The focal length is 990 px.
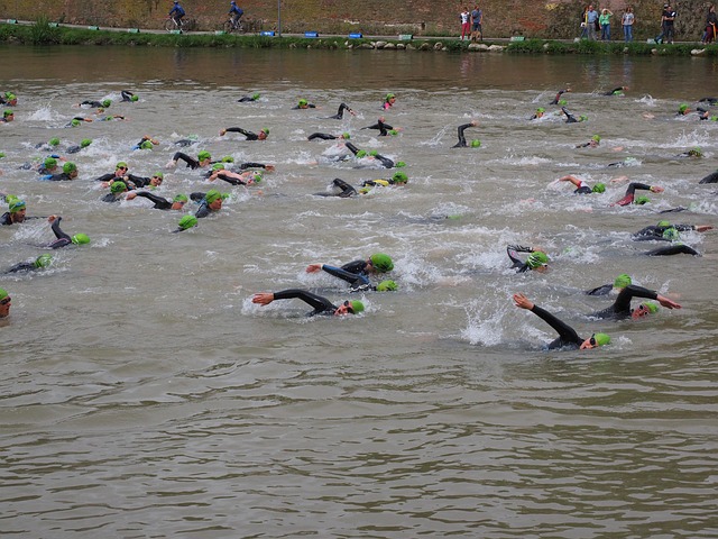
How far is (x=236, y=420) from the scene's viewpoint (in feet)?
32.2

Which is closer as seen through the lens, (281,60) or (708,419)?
(708,419)

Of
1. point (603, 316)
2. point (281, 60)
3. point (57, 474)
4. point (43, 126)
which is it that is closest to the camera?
point (57, 474)

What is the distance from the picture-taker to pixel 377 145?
25.8 metres

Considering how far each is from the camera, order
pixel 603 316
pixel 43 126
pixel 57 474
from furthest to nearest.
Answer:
pixel 43 126 → pixel 603 316 → pixel 57 474

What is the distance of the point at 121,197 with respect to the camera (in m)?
19.6

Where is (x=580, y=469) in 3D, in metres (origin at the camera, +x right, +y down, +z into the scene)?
(1.92, 1.74, 8.63)

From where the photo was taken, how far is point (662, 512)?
310 inches

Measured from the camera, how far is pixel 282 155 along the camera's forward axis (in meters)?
24.6

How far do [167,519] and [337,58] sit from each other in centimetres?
3874

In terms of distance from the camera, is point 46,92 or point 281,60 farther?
point 281,60

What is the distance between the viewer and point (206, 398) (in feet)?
34.1

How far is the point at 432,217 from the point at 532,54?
28188 millimetres

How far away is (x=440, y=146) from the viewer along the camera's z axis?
83.5ft

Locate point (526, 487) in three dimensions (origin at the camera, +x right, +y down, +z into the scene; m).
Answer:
(1.41, 1.83, 8.36)

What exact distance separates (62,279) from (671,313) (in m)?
8.76

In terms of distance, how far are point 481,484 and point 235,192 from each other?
42.1ft

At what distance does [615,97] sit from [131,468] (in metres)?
27.1

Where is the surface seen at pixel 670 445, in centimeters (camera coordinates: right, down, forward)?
(284, 160, 907)

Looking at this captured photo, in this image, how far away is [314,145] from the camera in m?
25.9

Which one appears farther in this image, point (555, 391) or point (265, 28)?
point (265, 28)

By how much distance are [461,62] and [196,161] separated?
22049 millimetres

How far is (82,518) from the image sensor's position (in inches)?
313
